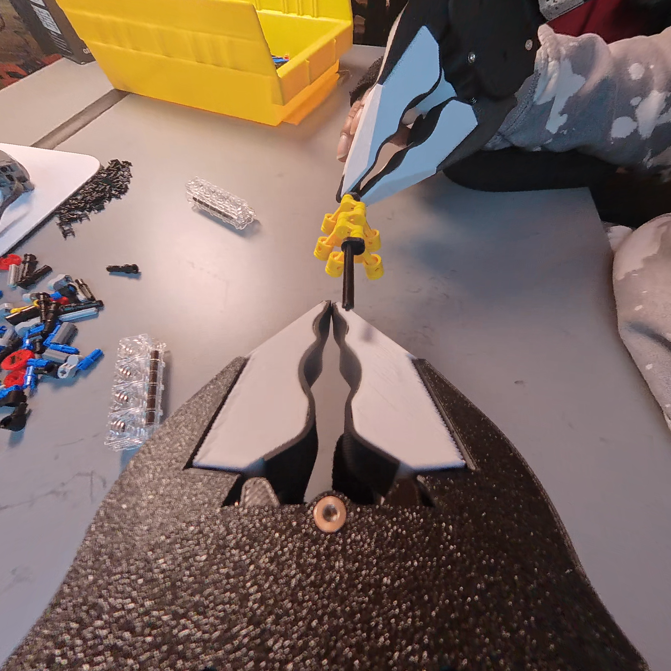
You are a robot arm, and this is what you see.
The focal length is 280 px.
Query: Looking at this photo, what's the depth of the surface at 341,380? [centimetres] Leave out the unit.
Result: 18
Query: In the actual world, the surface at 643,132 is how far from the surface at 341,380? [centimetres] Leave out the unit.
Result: 36
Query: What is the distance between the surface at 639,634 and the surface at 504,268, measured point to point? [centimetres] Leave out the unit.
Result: 22
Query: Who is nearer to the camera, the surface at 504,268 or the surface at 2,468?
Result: surface at 2,468
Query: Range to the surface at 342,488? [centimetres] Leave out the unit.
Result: 15
